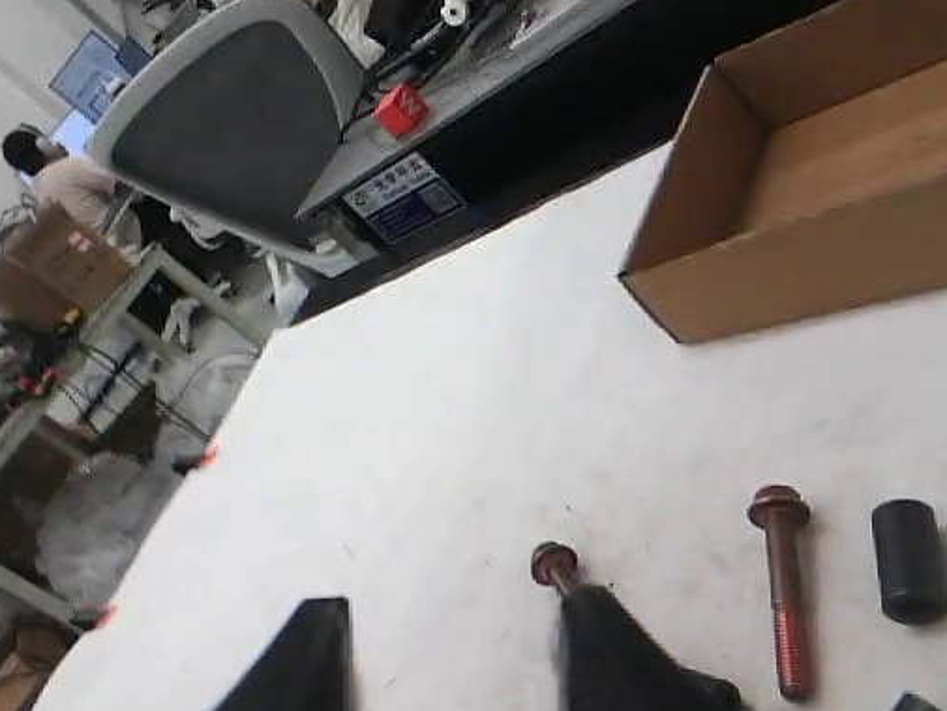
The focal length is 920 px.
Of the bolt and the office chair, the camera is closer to the bolt.
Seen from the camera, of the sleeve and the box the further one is the box.
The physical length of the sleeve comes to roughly 40 mm.
